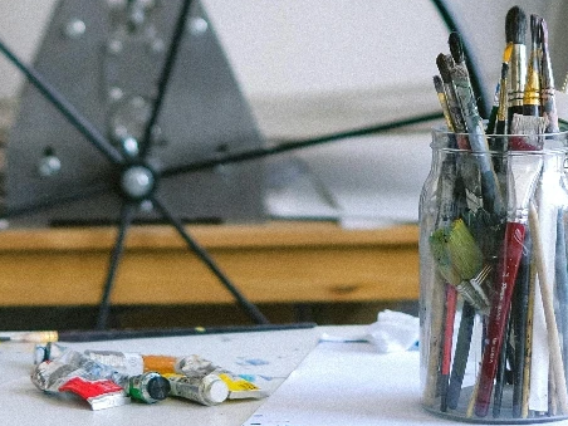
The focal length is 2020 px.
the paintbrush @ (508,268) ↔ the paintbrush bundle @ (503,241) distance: 0.02 meters.
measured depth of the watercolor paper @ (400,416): 1.37 meters.
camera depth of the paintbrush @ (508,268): 1.33 meters.
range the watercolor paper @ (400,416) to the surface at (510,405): 0.08 meters.
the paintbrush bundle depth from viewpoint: 1.33 meters.
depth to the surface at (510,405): 1.34 meters.
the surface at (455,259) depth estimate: 1.34 meters.
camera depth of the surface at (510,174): 1.34 meters.
